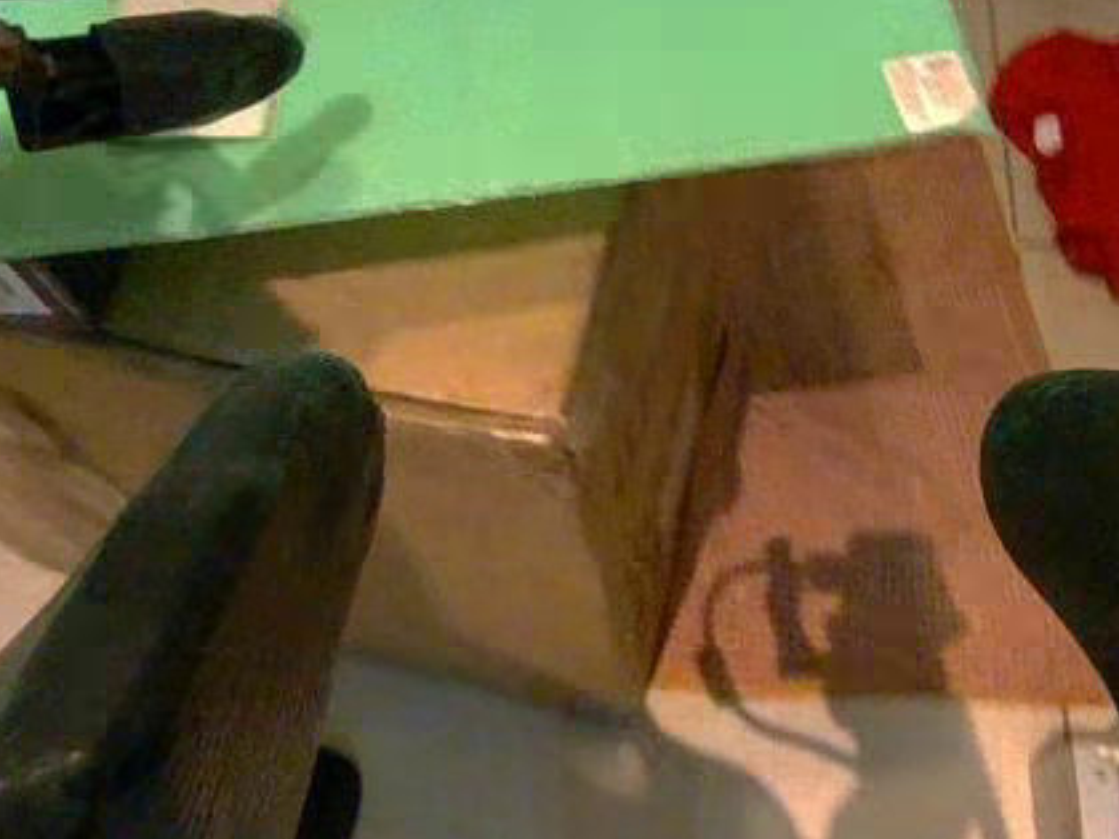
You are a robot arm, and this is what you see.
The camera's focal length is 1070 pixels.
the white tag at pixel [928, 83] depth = 31.2 cm.
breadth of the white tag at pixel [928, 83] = 2.4 cm.
